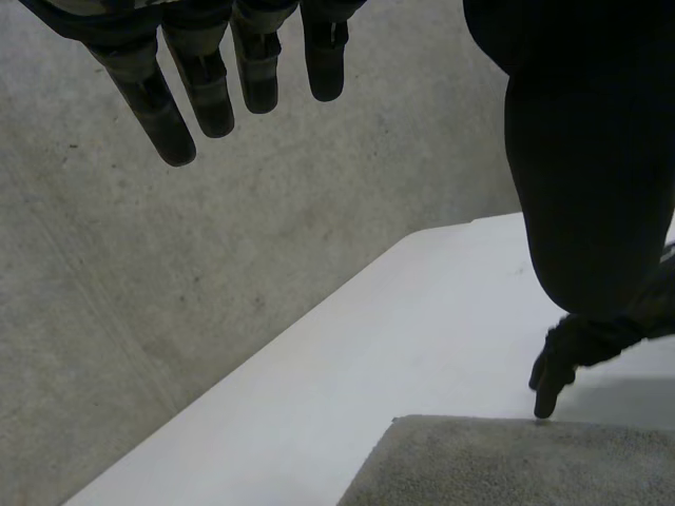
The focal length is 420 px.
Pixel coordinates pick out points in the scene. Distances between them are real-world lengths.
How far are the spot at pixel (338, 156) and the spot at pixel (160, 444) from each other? about 0.628m
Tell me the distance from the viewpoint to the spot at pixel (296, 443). about 0.442m
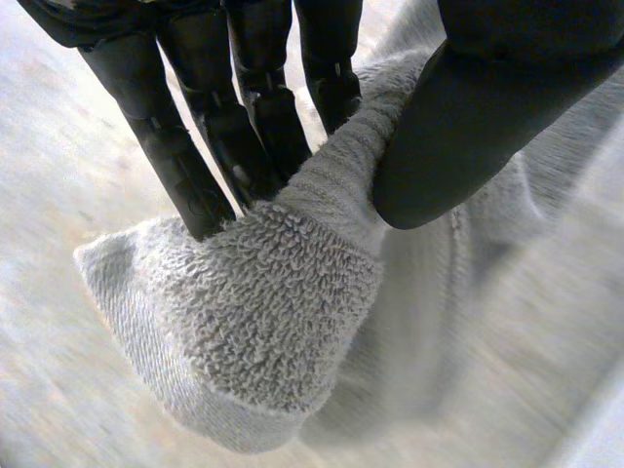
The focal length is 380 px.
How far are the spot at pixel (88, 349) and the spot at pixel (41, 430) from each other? about 0.119m
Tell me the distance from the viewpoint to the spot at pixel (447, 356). about 0.544m
